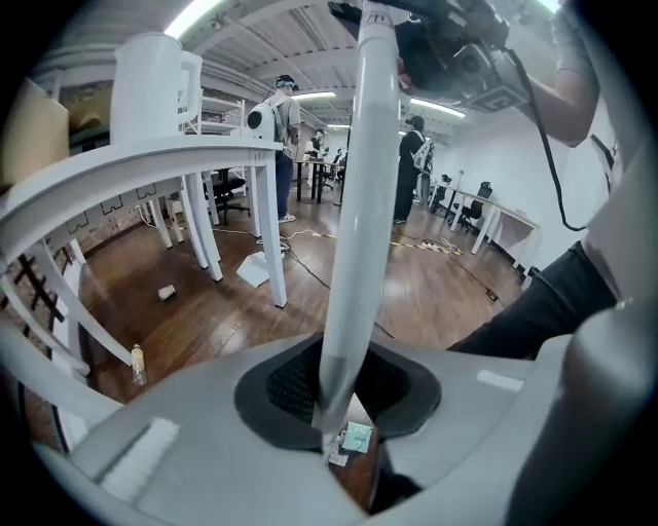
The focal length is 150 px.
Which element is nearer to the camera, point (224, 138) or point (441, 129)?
point (224, 138)

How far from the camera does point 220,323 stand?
0.67 meters

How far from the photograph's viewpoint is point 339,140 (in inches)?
174.45

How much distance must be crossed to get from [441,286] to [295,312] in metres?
1.12

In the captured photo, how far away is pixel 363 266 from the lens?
64 mm

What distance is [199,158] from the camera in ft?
0.75

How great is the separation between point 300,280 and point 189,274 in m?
0.85

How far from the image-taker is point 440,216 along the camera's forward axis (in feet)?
10.89

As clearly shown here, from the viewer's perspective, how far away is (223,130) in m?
2.29

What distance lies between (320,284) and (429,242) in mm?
1553

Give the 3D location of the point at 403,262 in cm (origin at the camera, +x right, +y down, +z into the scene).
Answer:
(66.4, 4.3, 132.0)

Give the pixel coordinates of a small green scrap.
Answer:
(357, 437)

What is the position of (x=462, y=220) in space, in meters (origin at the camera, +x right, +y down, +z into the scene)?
(3.075, -0.870, 2.911)

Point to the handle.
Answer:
(361, 207)

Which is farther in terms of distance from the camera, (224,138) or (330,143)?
(330,143)

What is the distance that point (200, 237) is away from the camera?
2.389ft

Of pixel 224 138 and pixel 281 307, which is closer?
pixel 224 138

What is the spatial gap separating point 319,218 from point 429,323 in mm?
1772

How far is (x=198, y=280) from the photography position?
2.894 ft
